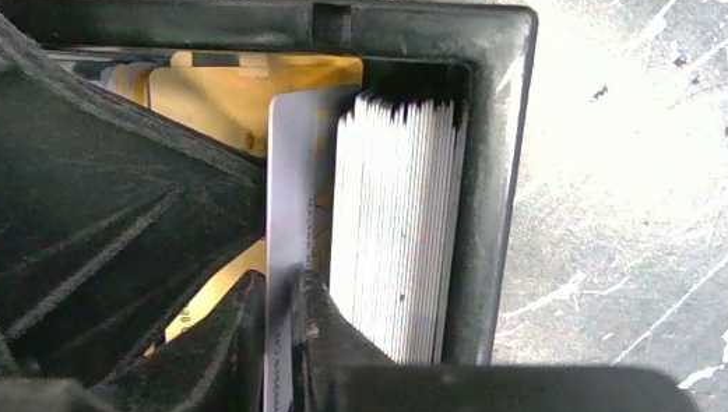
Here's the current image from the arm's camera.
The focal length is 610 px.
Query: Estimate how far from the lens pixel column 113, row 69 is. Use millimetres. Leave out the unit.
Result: 160
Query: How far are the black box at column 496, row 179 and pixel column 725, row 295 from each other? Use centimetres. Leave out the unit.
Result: 12.1
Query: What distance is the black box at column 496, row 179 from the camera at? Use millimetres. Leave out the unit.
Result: 111
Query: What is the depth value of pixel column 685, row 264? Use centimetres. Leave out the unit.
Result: 19.0
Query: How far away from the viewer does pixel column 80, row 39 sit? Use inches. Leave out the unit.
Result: 4.6
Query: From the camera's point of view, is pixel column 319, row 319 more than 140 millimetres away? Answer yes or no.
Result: no
